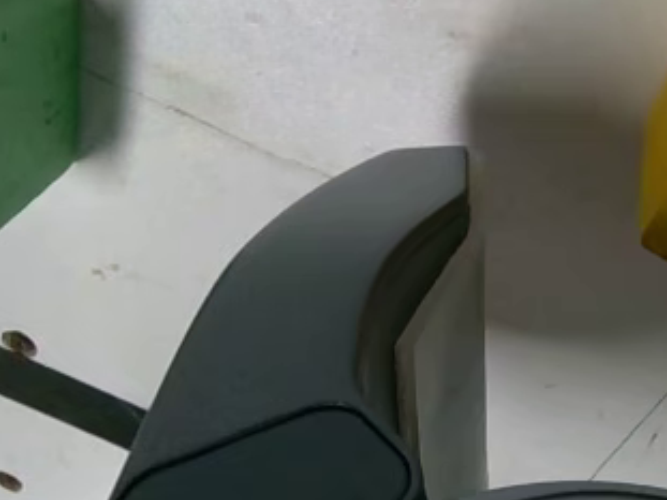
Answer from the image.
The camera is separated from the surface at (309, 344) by 83 millimetres.
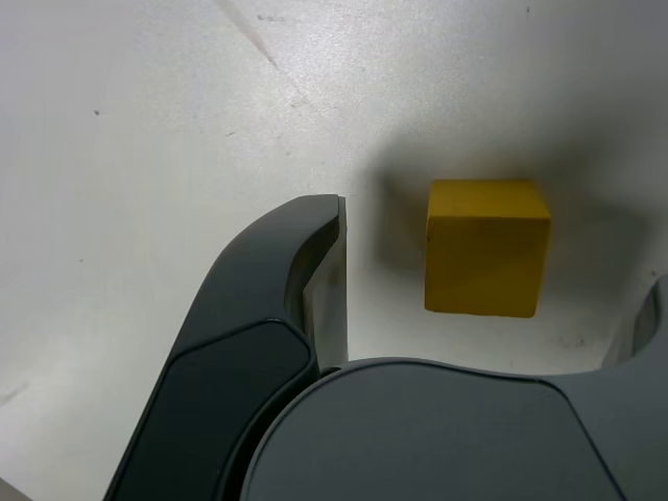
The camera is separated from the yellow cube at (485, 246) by 144 millimetres.
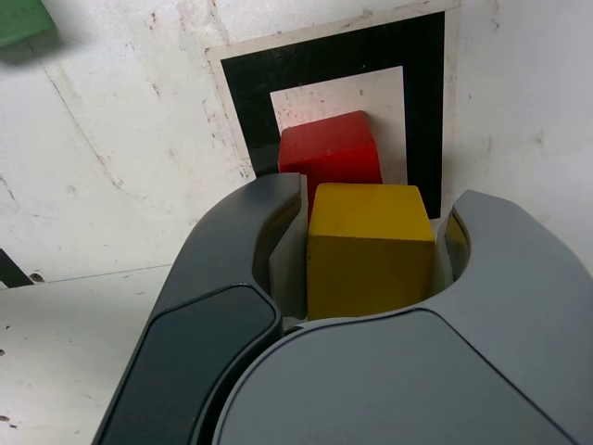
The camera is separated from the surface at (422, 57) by 161 millimetres.
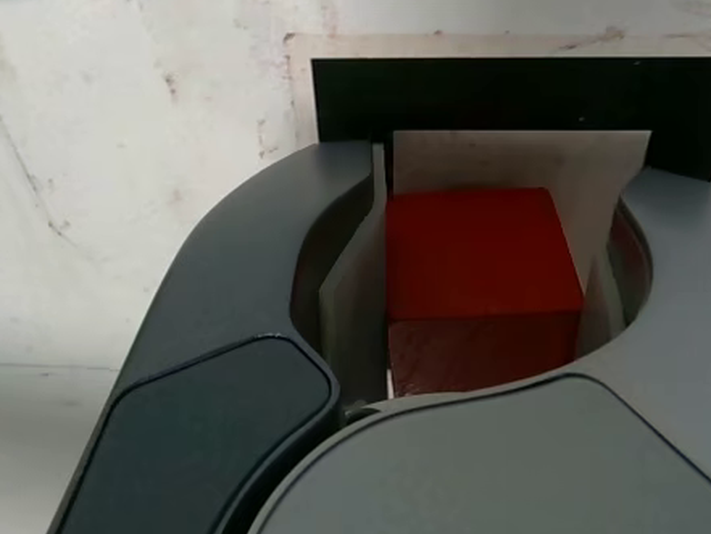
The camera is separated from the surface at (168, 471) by 65 millimetres.
